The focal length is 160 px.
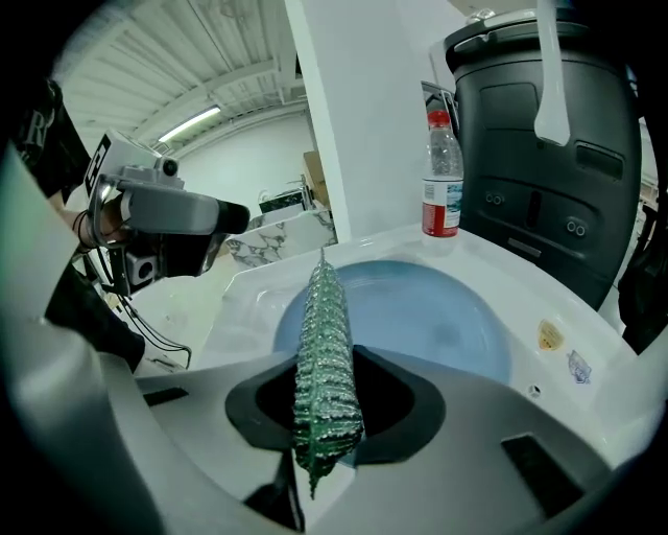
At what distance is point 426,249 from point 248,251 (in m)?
0.648

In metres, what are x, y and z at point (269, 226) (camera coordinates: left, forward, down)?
(0.269, 0.596, -0.171)

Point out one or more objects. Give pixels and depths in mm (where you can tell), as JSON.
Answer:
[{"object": "green mesh scrubber", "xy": [326, 356]}, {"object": "blue plate", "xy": [418, 315], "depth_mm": 186}]

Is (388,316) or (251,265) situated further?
(251,265)

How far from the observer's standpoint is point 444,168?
0.568 ft

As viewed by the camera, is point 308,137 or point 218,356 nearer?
point 218,356

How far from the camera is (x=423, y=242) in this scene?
0.933 feet

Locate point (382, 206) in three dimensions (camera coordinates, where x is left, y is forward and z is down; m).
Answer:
(-0.109, 0.351, -0.148)

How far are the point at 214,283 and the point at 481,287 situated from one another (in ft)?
10.315

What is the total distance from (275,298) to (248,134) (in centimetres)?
420.8

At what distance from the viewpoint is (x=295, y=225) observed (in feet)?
2.044

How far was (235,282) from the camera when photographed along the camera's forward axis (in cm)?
28.3

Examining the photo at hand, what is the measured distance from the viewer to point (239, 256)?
24.42 inches

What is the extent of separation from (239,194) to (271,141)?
142.3 centimetres

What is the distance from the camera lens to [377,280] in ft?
0.801

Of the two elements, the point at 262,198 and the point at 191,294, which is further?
the point at 262,198

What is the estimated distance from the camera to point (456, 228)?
0.720ft

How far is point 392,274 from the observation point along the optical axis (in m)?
0.242
